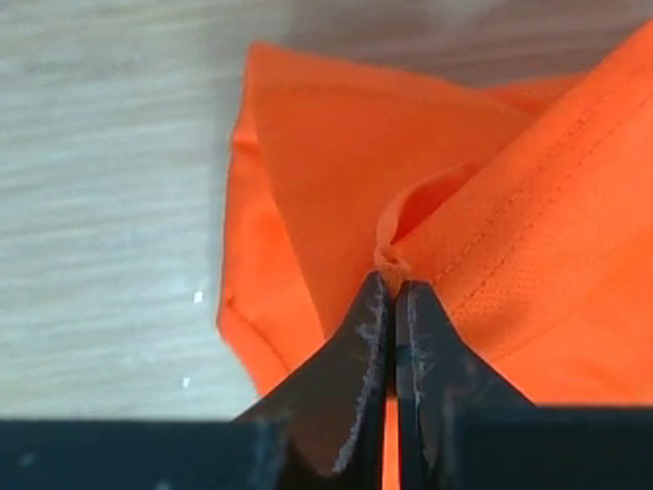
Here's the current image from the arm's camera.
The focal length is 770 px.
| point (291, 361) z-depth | 29.7 cm |
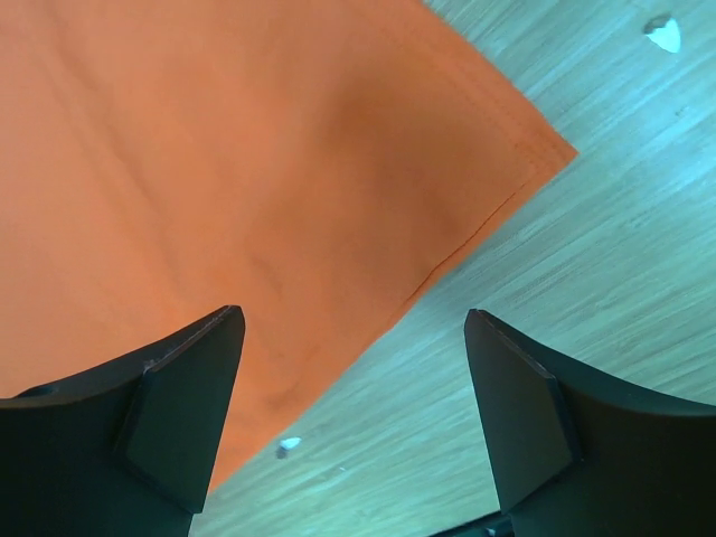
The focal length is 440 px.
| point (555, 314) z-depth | 19.8 cm |
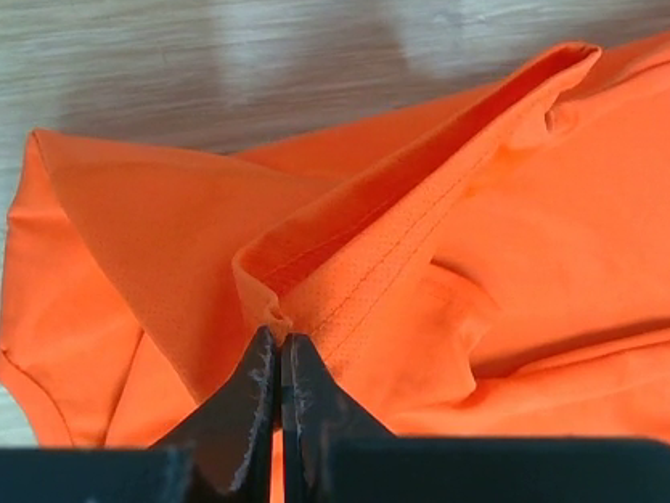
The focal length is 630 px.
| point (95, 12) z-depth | 22.9 cm |
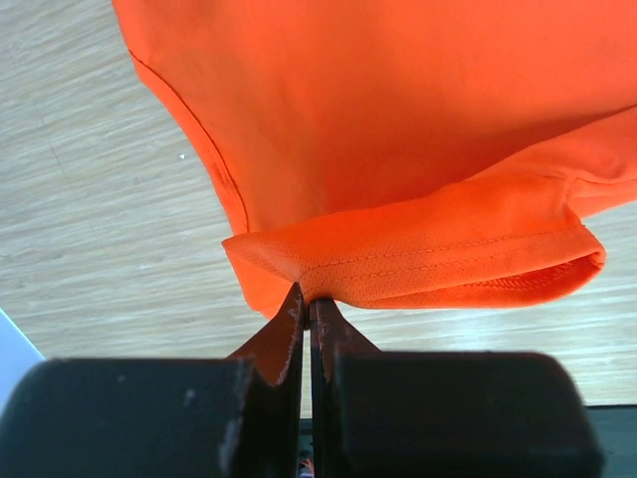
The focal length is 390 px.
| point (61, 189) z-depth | 30.9 cm |
